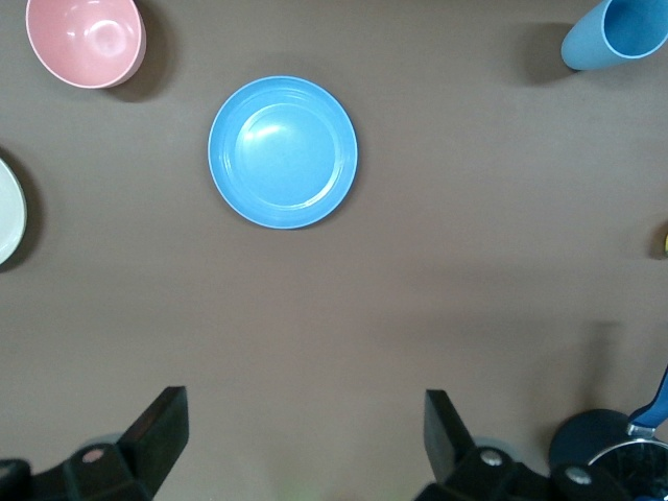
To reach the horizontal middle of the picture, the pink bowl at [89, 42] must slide right.
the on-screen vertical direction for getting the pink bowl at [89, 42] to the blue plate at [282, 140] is down
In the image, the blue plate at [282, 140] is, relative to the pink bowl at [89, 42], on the right.
